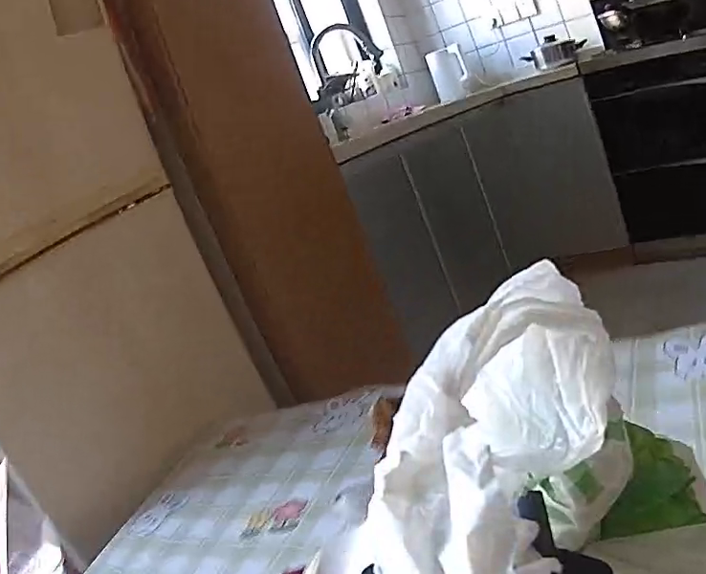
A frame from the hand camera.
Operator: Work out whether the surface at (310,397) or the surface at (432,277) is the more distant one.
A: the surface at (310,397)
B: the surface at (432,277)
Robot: B
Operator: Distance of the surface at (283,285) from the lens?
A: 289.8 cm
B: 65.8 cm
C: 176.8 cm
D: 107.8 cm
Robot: D
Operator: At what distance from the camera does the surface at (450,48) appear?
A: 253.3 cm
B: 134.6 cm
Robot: A
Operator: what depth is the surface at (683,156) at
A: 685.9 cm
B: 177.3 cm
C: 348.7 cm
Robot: B
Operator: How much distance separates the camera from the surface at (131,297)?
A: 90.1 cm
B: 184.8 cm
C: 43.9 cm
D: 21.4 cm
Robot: A
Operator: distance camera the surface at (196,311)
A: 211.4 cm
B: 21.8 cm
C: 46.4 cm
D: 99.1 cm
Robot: D
